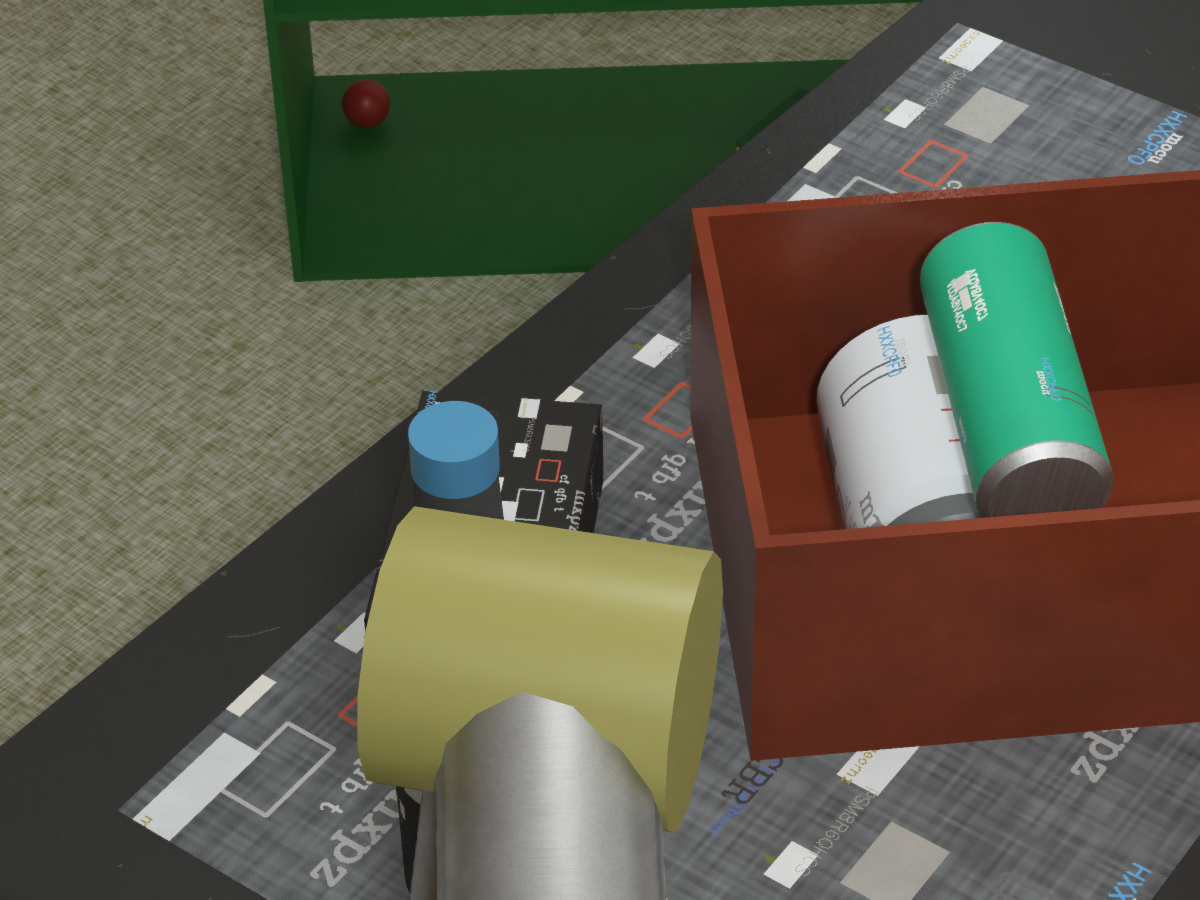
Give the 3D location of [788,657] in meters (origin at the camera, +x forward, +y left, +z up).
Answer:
(1.213, -0.072, -0.080)

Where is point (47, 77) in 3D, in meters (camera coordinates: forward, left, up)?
(2.887, 0.505, 0.341)

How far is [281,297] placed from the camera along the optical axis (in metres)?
2.658

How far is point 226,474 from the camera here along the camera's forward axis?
250.4 centimetres

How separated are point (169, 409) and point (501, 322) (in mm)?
286

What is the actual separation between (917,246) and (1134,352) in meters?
0.122

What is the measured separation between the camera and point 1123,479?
1360 mm

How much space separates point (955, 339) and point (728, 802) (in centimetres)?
20.3

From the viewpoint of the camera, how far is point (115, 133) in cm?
282.5

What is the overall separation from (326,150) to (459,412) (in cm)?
175.6

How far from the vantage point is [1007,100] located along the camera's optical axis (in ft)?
5.118

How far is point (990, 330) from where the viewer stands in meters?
1.233

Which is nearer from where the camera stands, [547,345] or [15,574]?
[547,345]

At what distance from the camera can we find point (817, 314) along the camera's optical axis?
1353 mm

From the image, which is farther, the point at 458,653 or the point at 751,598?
the point at 751,598

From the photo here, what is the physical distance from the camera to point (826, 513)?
134.8 centimetres
